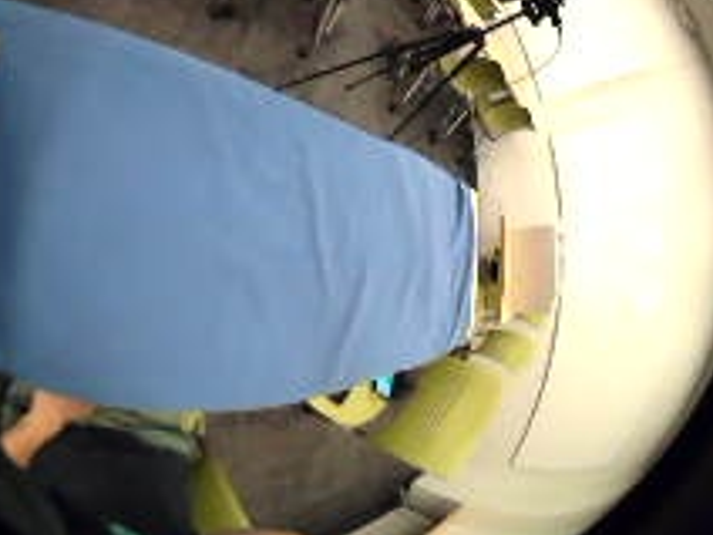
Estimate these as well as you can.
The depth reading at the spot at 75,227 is 0.152 m.
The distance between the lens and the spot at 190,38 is 0.639 m.
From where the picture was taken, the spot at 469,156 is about 2.518 m away.
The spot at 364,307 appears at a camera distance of 0.463 m.
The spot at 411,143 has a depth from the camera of 1.829 m.
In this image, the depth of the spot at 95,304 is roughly 0.178 m.
